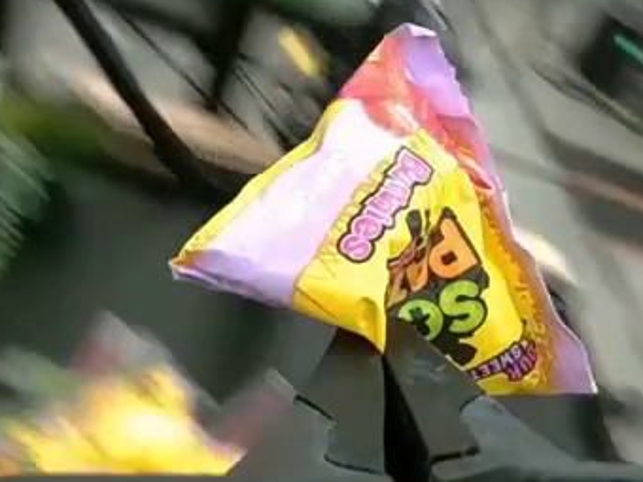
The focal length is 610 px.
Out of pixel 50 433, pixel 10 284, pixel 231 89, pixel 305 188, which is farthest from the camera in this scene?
pixel 231 89

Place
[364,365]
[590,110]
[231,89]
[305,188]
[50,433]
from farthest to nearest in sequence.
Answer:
1. [590,110]
2. [231,89]
3. [50,433]
4. [305,188]
5. [364,365]

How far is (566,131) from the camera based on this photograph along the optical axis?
340.7cm

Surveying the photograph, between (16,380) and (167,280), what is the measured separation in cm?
17.2

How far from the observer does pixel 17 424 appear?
16.83 inches

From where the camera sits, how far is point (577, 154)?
3228 millimetres

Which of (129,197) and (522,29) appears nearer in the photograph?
(129,197)

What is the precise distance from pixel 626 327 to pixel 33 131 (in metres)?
2.17

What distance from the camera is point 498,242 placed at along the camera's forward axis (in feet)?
0.39

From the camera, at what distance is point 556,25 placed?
390.7 centimetres

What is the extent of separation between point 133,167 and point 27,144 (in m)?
0.13

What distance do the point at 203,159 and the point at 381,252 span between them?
65.0 centimetres

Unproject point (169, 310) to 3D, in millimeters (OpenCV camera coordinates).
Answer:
(-141, 65, 563)

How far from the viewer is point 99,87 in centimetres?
66.6

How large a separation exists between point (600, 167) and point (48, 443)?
10.756ft

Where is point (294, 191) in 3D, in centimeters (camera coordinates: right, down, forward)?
(-0.5, -0.8, 10.5)

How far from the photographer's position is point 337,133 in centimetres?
11.1

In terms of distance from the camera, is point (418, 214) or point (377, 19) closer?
point (418, 214)

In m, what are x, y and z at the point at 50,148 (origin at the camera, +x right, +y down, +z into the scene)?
(-0.280, -0.096, 0.623)

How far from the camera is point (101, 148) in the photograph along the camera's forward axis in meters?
0.70

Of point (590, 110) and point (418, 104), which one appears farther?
point (590, 110)

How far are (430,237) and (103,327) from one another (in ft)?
1.53

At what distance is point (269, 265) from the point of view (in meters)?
0.10
